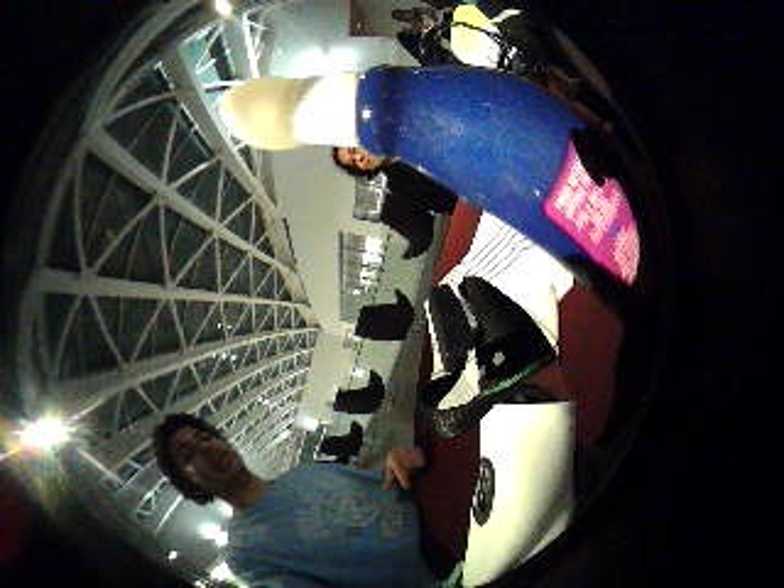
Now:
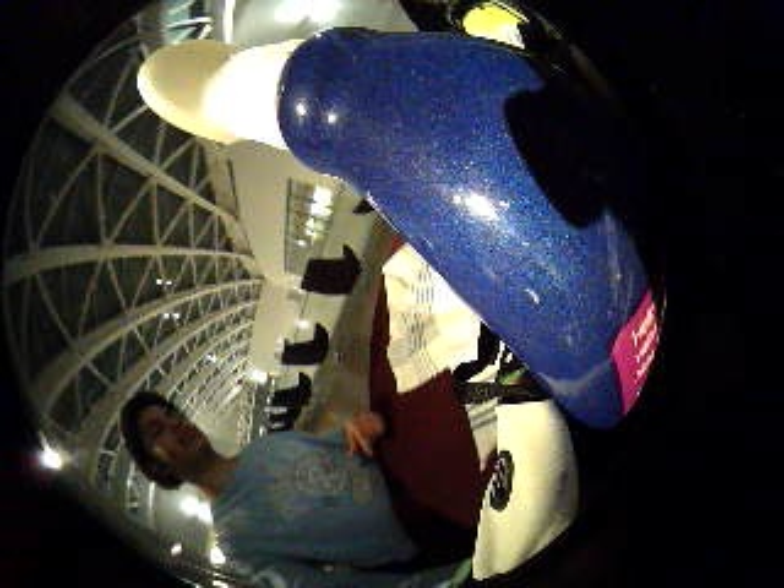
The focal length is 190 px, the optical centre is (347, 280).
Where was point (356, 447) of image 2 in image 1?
[393, 480]
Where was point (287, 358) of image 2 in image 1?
[340, 406]
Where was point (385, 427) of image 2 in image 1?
[425, 462]
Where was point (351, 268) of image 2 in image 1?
[404, 313]
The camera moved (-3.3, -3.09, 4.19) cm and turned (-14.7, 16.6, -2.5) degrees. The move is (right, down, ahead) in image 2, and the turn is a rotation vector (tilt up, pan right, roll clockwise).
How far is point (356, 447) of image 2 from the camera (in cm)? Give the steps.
Same point in image 1: (393, 480)
Lens distortion: too large to triangulate
Depth by eye ≈ 29.9 cm
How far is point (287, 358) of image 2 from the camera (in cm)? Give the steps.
Same point in image 1: (340, 406)
Lens distortion: too large to triangulate
Depth by eye ≈ 241.7 cm
